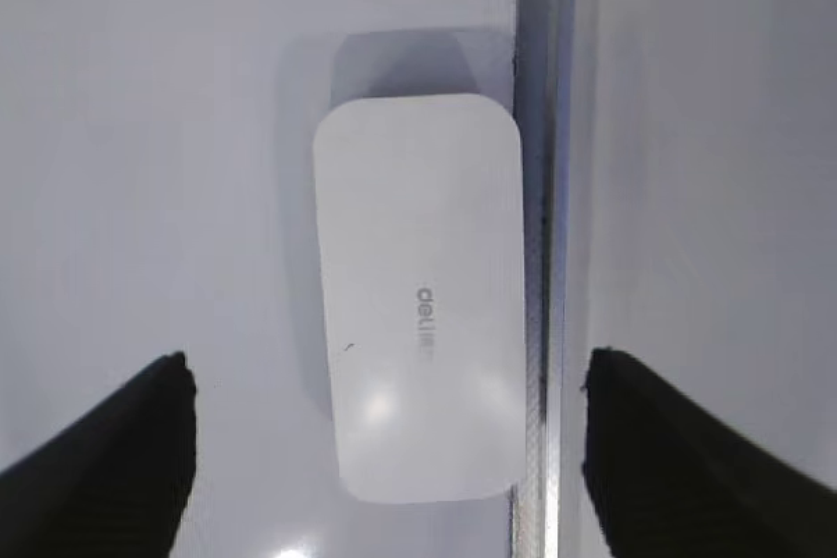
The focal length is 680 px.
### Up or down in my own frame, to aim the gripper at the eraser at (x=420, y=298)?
The gripper should go down.

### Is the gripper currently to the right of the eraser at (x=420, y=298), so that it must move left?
No

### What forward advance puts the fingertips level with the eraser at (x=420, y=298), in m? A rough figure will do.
0.09 m or so.

